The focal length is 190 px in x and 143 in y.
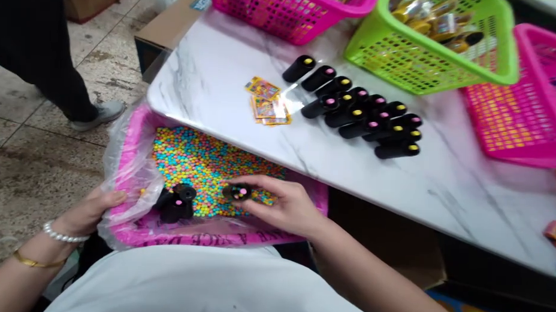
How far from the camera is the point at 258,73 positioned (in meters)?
0.31

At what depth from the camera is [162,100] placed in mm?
213

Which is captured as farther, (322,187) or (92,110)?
(92,110)

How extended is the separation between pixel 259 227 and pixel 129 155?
0.831 ft

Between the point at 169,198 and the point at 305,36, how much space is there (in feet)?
1.34

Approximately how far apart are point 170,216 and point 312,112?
308 mm

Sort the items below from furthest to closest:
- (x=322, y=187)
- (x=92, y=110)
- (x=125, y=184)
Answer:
1. (x=92, y=110)
2. (x=322, y=187)
3. (x=125, y=184)

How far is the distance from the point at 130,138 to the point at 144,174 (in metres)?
0.07

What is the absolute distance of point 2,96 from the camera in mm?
447

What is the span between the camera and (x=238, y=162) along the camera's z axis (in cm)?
37.1

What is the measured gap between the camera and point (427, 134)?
0.48 meters

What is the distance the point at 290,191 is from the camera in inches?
10.30

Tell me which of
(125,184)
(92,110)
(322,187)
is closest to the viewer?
(125,184)

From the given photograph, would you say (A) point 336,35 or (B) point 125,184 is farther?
(A) point 336,35

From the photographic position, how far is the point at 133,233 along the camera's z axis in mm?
181

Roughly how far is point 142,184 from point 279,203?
7.28 inches

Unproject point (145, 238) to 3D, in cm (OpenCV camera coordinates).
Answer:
(-15.0, 13.2, 18.4)

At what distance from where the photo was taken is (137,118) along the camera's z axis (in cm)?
20.0

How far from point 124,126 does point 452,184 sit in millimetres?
556

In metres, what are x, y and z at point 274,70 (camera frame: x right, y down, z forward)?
(-0.007, -0.184, 0.327)

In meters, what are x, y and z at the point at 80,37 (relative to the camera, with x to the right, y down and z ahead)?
(-0.973, -0.830, 0.670)

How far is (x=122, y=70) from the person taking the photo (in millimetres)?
781
